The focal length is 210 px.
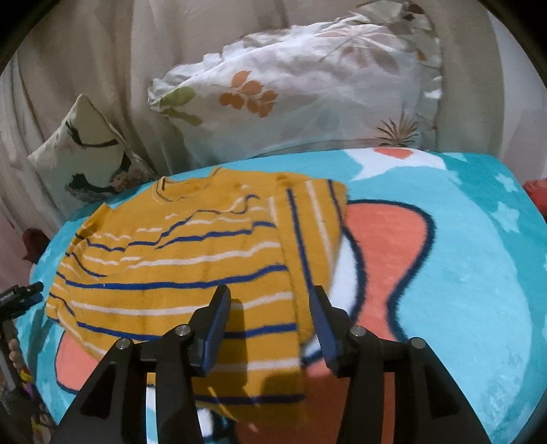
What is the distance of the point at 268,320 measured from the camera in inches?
4.83

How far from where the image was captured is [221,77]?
0.230 m

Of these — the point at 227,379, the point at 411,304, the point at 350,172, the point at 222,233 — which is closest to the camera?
the point at 227,379

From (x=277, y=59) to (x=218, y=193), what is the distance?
0.201m

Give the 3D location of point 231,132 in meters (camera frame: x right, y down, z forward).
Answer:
(-0.061, -0.161, 0.301)

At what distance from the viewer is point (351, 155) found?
0.273 m

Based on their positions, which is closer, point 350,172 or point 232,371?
point 232,371

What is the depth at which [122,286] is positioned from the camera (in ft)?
0.466

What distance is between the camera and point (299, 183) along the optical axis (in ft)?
0.715

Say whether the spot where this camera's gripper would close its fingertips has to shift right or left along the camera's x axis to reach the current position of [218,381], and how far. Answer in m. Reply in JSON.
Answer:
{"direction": "left", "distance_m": 0.031}

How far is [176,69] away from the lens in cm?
24.1

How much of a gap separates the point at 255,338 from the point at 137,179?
46.2 cm

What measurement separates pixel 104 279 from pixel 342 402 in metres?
0.217

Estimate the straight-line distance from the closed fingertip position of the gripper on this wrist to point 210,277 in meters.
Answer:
0.049

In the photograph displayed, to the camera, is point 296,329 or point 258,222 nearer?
point 296,329

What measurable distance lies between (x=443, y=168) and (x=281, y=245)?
25.8 cm

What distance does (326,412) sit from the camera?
94mm

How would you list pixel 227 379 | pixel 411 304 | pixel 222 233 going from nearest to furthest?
1. pixel 227 379
2. pixel 411 304
3. pixel 222 233

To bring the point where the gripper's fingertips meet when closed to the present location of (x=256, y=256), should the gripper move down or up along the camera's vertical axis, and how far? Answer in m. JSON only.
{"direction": "up", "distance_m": 0.020}

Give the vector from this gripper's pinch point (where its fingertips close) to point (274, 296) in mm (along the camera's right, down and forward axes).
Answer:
(1, 3, 4)

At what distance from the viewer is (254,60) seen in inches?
8.46

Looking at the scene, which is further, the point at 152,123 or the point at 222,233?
the point at 152,123

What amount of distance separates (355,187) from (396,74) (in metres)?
0.185

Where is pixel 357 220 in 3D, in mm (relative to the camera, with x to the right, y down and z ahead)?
(85, -14, 196)

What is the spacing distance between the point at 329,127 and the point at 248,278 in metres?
0.246

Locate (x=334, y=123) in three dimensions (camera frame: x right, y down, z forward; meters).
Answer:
(0.092, -0.160, 0.262)

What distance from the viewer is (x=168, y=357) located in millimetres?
60
